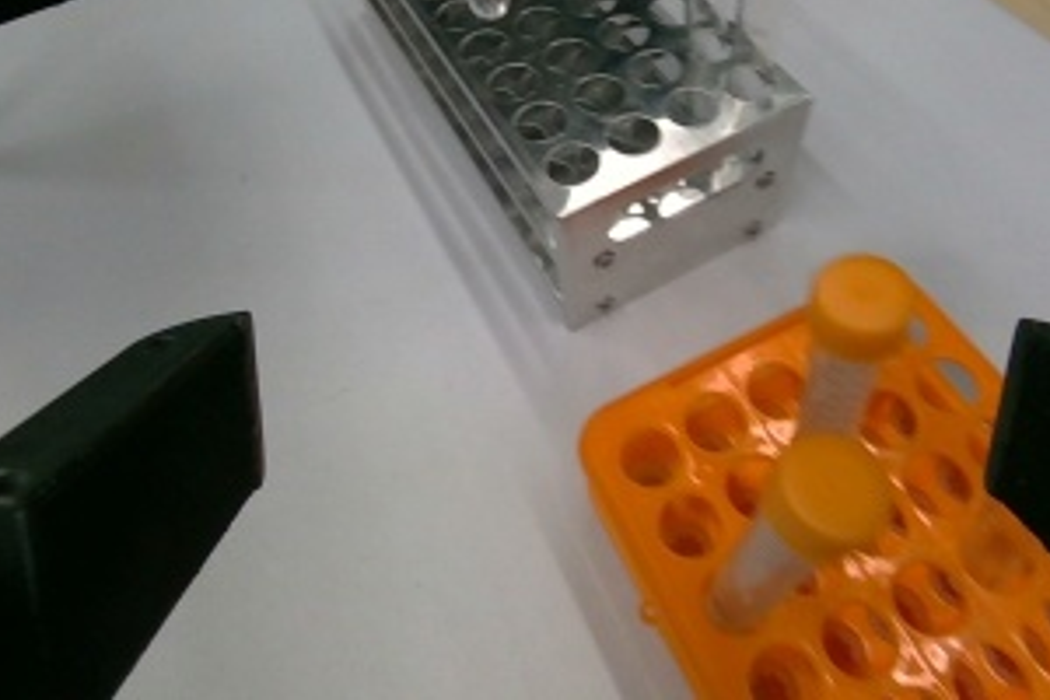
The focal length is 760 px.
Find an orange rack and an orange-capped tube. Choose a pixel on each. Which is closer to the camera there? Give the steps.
Orange rack: pixel (950, 614), depth ≈ 19.6 cm
Orange-capped tube: pixel (862, 295), depth ≈ 15.4 cm
Compare the depths: 15.4 < 19.6
Closer: orange-capped tube
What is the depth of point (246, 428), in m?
0.089
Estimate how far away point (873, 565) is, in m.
0.203
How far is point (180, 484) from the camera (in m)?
0.075
